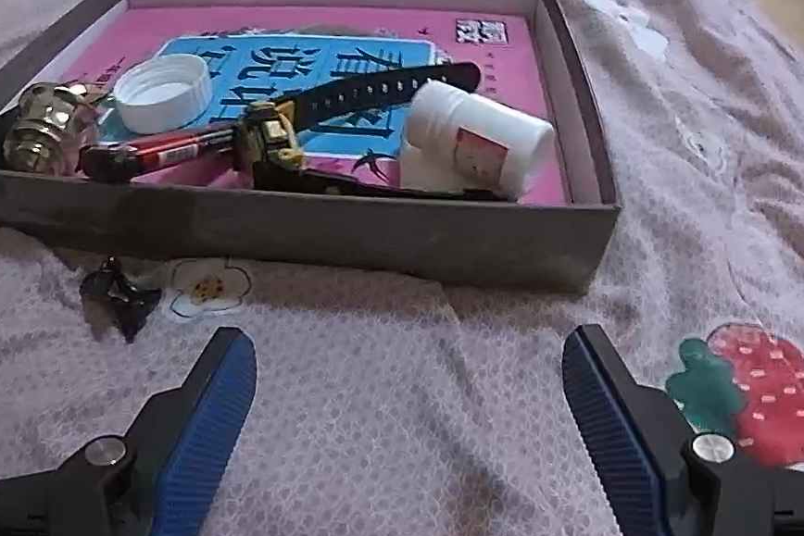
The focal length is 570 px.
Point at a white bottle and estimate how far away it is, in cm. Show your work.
Location: (498, 147)
Edge pixels: (462, 177), (492, 100)
Size in pixels = sqrt((492 - 462)**2 + (177 - 100)**2) = 83 px
Real size ~ 2.8 cm
Distance from the camera = focal length * real size / size in pixels = 570 * 2.8 / 83 = 19.2 cm
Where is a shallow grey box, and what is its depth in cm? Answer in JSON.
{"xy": [431, 240], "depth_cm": 18.6}
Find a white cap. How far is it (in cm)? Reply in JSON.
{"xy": [164, 93], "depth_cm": 26.2}
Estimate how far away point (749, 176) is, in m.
0.258
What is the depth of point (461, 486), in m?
0.142
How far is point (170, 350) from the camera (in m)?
0.176
